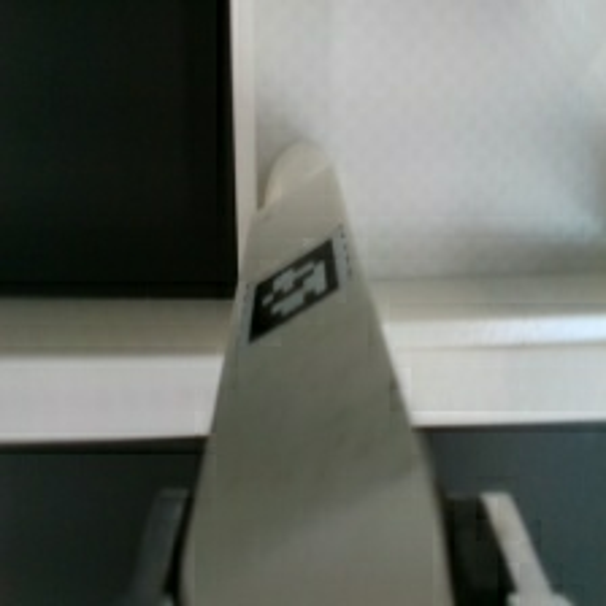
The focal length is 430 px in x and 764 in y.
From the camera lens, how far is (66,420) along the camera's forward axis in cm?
16.3

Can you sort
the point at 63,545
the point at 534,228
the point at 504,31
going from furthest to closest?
the point at 63,545 > the point at 534,228 > the point at 504,31

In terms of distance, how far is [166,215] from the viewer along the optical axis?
178 mm

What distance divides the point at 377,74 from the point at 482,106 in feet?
0.147

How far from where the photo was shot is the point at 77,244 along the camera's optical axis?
0.586ft

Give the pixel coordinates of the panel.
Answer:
(447, 150)

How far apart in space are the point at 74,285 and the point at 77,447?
0.153 ft

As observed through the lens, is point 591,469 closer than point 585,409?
No

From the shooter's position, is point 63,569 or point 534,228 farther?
point 63,569

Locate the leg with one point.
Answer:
[304,353]

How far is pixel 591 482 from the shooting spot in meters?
0.226

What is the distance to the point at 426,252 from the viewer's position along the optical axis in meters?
0.189

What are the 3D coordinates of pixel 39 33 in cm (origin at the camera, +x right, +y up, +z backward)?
(-10.0, 5.5, -15.9)

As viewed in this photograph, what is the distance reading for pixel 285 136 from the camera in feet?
0.570

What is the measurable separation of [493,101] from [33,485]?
0.229 meters

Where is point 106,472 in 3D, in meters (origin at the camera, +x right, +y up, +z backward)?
(-0.096, -0.047, -0.205)

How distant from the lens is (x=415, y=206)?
0.184 metres

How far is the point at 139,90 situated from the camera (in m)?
0.166

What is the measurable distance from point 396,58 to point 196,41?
78 mm
